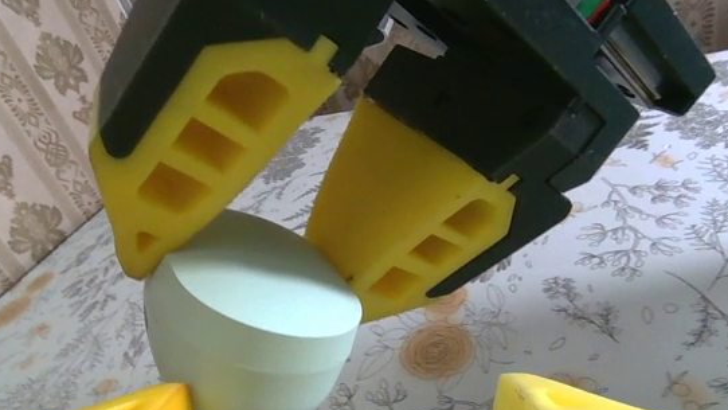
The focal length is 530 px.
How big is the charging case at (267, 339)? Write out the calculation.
Actual size ≈ 4.1 cm
Edge pixels: (173, 253), (327, 395)
Apparent size = sqrt((327 - 173)^2 + (395 - 253)^2) = 209 px
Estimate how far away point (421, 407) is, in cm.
25.4
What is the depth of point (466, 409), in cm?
24.5
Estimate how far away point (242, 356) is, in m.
0.090
